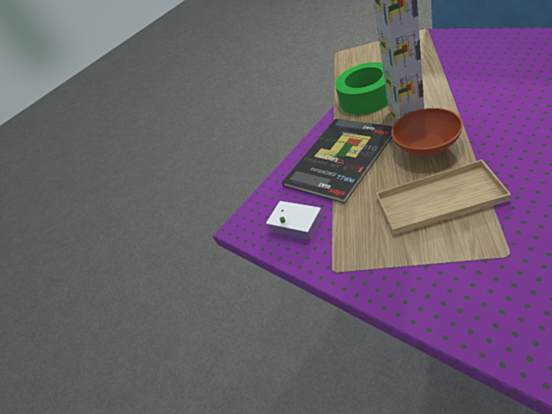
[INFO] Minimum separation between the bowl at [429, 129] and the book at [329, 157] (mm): 24
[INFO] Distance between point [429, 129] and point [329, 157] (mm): 176
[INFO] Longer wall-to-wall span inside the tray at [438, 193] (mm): 158
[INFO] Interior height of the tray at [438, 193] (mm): 11
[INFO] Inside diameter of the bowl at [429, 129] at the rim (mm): 103
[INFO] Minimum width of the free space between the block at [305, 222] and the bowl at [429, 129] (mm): 164
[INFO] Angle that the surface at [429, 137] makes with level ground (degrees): 3
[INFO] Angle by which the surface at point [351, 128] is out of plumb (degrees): 90
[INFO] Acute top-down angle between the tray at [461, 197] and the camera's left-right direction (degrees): 7
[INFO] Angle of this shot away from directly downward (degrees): 48
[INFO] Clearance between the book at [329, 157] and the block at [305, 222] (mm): 36
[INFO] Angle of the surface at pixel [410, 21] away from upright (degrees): 0
